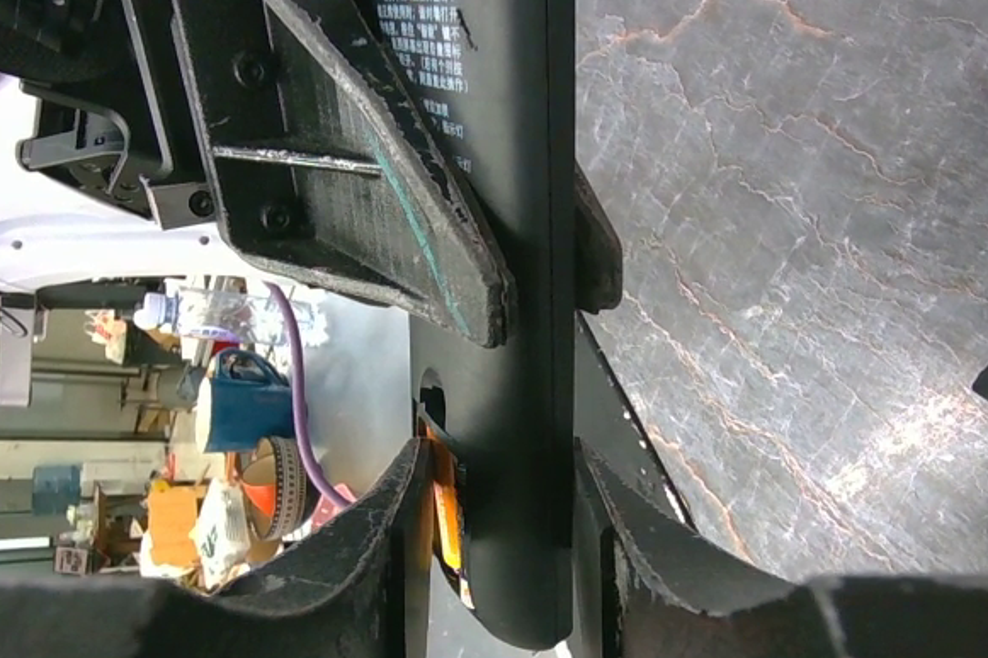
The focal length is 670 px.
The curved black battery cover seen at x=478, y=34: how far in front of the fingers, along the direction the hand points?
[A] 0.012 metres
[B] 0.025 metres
A
